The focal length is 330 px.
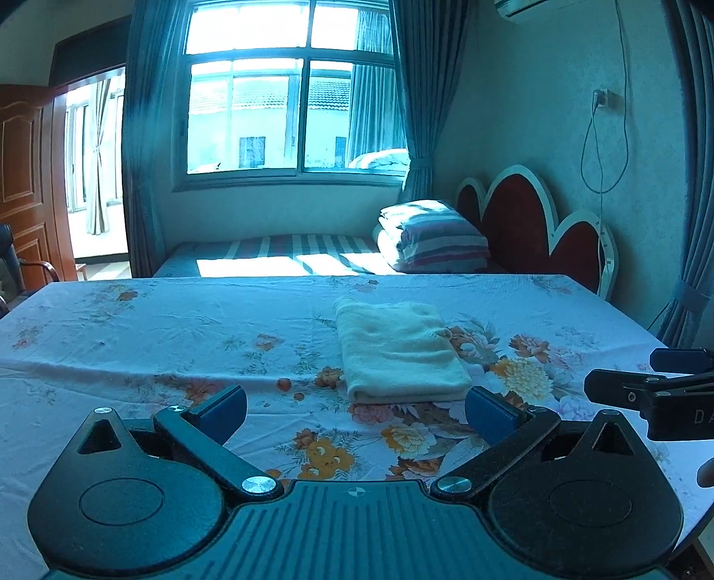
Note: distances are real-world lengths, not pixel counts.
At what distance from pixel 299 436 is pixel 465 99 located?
2508 millimetres

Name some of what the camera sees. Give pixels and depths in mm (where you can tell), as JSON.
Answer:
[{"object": "window", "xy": [290, 98]}, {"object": "floral tablecloth", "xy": [155, 338], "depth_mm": 565}, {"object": "striped sheet", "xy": [290, 249], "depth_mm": 2066}, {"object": "red headboard", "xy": [535, 222], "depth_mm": 1540}, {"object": "cream folded garment", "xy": [400, 353], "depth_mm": 535}]

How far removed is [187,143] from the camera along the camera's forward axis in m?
1.950

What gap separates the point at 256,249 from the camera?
2.053 metres

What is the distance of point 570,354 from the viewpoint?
59.7cm

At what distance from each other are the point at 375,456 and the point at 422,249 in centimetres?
144.6

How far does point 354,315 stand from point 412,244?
1.204m

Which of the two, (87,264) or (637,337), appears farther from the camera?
(87,264)

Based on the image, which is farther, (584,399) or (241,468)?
(584,399)

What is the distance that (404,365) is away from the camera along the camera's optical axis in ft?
1.667

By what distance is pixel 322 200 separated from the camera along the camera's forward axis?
2.275 metres

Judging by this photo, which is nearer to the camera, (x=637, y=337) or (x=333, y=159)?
(x=637, y=337)

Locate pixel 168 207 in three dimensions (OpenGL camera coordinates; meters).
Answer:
(-1.336, 0.722, -2.013)

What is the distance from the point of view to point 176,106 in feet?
5.772

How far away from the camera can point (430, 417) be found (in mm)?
444

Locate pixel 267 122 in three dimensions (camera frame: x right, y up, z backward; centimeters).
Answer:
(-66.1, 136.1, -209.8)

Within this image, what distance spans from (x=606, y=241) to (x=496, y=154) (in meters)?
1.105

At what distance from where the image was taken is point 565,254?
1.340 metres
